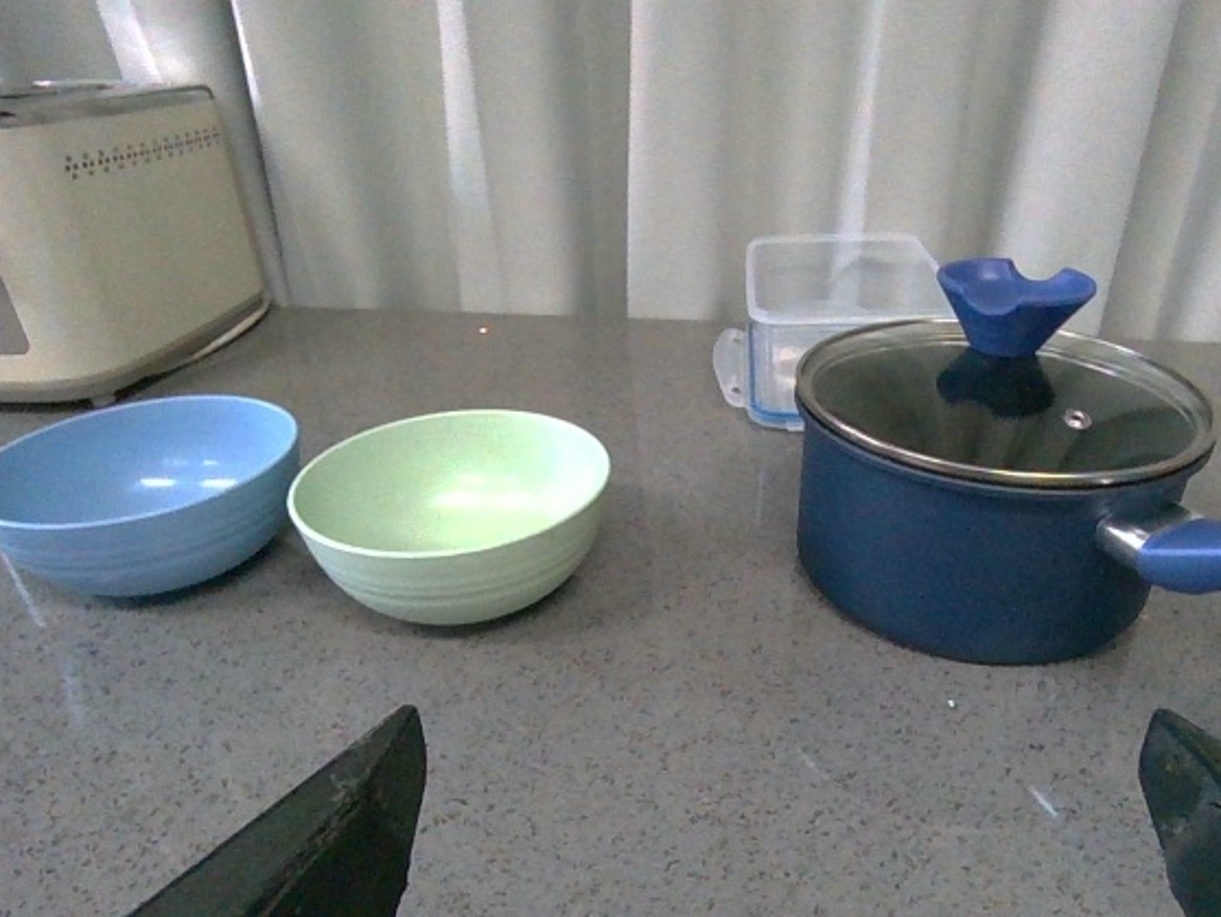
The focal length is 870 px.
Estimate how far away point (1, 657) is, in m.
0.349
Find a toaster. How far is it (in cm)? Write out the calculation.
Pixel: (128, 263)
Edge pixels: (131, 86), (131, 384)
Apparent size = 384 - 86 = 298 px
Actual size ≈ 19.5 cm
Depth = focal length · actual size / apparent size = 870 · 19.5 / 298 = 56.9 cm
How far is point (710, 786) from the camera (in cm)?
28.5
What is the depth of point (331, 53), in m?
0.648
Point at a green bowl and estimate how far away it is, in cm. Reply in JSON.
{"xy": [447, 515], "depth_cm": 41.6}
